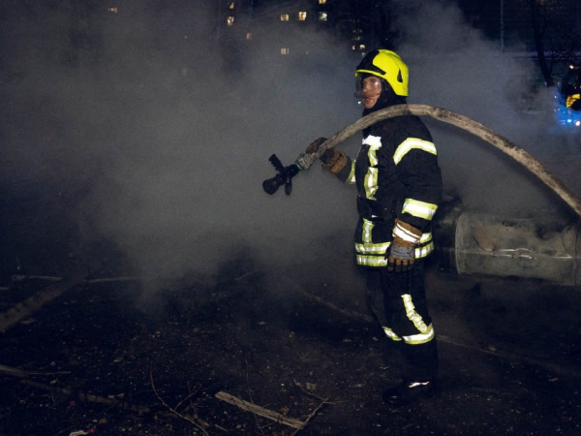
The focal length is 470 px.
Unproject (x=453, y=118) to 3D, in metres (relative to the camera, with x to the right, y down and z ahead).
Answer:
(0.96, -0.58, 2.69)

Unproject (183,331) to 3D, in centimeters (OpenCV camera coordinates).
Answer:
(-90, 96, 405)

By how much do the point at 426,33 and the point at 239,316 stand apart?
6.90 meters

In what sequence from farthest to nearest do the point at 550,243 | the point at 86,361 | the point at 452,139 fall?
1. the point at 452,139
2. the point at 550,243
3. the point at 86,361

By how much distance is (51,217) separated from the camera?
6.99 m

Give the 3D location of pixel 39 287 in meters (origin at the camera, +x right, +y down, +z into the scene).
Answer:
(-2.64, 0.73, 5.16)

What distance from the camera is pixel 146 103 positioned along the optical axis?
6.72 m

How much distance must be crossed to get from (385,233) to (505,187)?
8.35 feet

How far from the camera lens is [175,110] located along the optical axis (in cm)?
694

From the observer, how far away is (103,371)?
11.4 ft

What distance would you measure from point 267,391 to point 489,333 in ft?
6.41

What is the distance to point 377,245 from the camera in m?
2.92

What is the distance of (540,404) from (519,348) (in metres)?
0.76

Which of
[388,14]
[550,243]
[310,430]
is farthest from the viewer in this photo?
[388,14]

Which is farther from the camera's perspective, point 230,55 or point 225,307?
point 230,55

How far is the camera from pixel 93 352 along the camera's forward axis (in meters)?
3.75

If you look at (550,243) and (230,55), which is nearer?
(550,243)

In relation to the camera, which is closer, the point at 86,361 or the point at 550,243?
the point at 86,361

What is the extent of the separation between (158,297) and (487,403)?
318 centimetres

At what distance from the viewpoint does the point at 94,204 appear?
6945 mm

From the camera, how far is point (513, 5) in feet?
55.8

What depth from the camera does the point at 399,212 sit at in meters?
2.87

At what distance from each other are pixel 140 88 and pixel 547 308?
569 cm
